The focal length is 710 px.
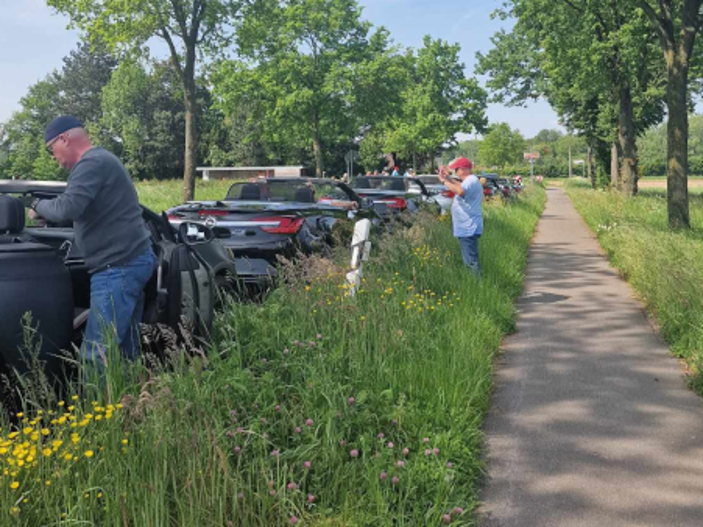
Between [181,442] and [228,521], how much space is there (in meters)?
0.44

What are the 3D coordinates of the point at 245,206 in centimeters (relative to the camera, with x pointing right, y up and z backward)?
(-130, 70, -872)

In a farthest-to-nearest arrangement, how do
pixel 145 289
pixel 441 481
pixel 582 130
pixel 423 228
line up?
1. pixel 582 130
2. pixel 423 228
3. pixel 145 289
4. pixel 441 481

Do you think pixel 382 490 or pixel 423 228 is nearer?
pixel 382 490

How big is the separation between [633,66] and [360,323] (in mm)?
24092

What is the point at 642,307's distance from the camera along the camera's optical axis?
846cm

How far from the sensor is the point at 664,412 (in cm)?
476

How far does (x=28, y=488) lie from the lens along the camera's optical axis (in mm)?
2803

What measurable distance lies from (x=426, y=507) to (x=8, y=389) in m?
2.04

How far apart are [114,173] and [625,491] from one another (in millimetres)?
3258

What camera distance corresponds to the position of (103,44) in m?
23.7

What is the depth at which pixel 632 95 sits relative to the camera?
3062 cm

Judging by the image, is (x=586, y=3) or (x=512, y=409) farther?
(x=586, y=3)

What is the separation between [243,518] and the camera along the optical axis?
285 cm

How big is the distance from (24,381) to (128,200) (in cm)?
130

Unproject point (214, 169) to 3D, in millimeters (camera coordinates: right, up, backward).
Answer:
(-15427, 10620, -80286)

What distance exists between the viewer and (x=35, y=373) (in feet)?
10.9

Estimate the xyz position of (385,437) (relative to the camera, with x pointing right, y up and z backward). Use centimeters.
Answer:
(19, -96, -390)

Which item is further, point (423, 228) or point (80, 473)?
point (423, 228)

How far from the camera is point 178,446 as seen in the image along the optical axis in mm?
3029

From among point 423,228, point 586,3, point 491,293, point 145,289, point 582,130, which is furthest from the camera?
point 582,130

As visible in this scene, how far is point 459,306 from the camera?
22.5 ft

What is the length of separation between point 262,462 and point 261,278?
485cm
